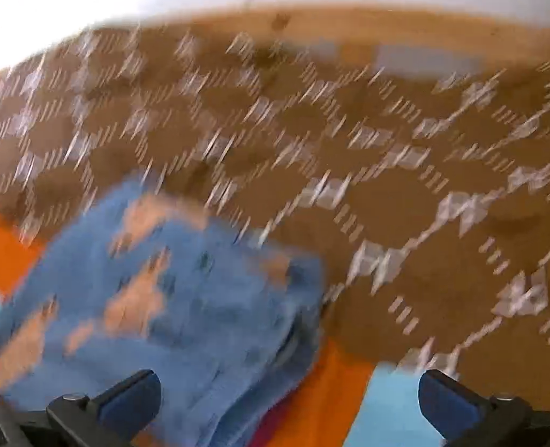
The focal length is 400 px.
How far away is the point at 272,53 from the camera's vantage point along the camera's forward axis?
0.500 meters

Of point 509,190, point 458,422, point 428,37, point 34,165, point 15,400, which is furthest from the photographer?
point 428,37

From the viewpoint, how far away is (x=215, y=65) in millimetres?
483

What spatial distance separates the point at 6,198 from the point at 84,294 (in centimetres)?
22.1

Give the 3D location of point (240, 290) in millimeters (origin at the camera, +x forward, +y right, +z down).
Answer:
(225, -20, 38)

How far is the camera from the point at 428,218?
0.254 m

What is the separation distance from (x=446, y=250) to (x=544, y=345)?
0.288 ft

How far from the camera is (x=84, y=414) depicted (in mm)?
75

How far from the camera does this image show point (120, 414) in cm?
9.2

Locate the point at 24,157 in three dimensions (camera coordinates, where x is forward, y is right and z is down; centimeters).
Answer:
(38.9, -28.4, -8.4)

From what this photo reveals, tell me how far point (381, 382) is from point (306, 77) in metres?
0.387

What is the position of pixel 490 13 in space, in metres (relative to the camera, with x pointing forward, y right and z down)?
(0.428, 0.281, -0.294)

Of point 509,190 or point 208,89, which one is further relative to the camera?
point 208,89

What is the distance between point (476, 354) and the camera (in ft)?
0.646

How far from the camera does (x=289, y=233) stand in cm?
28.2

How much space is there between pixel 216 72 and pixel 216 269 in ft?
1.076

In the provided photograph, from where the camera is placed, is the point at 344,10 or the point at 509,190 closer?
the point at 509,190

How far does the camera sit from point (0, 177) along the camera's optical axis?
0.377m

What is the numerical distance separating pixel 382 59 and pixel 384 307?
369 millimetres

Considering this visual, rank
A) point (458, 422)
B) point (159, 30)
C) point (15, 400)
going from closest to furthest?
point (458, 422) → point (15, 400) → point (159, 30)

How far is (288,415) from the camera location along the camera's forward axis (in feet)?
0.579

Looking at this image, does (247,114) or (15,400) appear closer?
(15,400)
